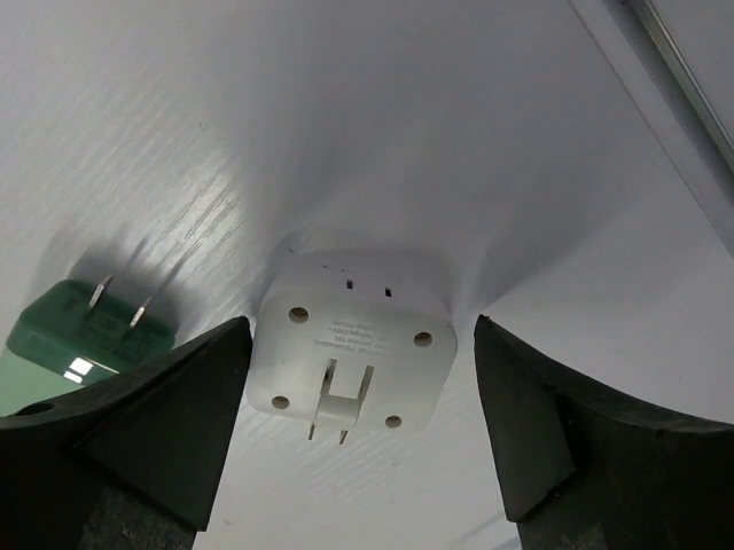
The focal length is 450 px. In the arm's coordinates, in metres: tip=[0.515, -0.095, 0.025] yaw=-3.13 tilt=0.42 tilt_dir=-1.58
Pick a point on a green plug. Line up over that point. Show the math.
Green plug: at (86, 332)
Going straight down, the gripper lands at: (359, 328)
Gap right in the picture ~ -0.081 m
Gap up in the picture ~ 0.009 m
Picture right, in the arm's axes = (cos(yaw), sin(yaw)) = (cos(-3.13), sin(-3.13)) = (-1.000, -0.012)
Picture up, in the arm's axes = (-sin(yaw), cos(yaw)) = (0.012, -1.000)
Move = gap right * picture right + gap up * picture up = -0.081 * (-1.000, -0.012) + 0.009 * (0.012, -1.000) = (0.081, -0.008) m
New position = tip + move = (0.515, -0.095) + (0.081, -0.008) = (0.596, -0.103) m
Length of the move = sqrt(0.081**2 + (-0.008)**2) = 0.081 m
Lined up before the move (within 0.02 m)? 0.081 >= 0.02, so no
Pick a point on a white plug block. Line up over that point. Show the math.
White plug block: at (344, 304)
Going straight down, the gripper lands at: (359, 328)
Gap right in the picture ~ -0.004 m
Gap up in the picture ~ 0.016 m
Picture right, in the arm's axes = (cos(yaw), sin(yaw)) = (cos(-3.13), sin(-3.13)) = (-1.000, -0.012)
Picture up, in the arm's axes = (-sin(yaw), cos(yaw)) = (0.012, -1.000)
Move = gap right * picture right + gap up * picture up = -0.004 * (-1.000, -0.012) + 0.016 * (0.012, -1.000) = (0.004, -0.016) m
New position = tip + move = (0.515, -0.095) + (0.004, -0.016) = (0.519, -0.111) m
Length of the move = sqrt(0.004**2 + (-0.016)**2) = 0.016 m
Lined up before the move (within 0.02 m)? 0.016 < 0.02, so yes
